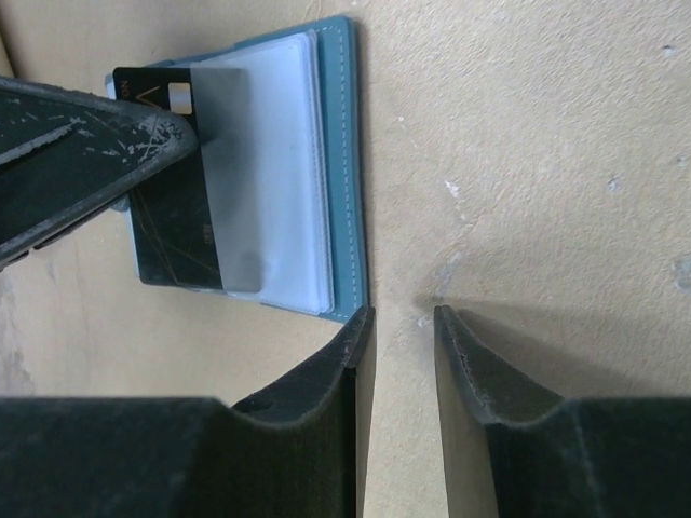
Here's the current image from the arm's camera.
the dark VIP card at 170,205 offset left or right of the jaws (inches; use signs: + is right):
-4
fingers to the dark VIP card at 170,205 forward along the approach axis (inches):
2
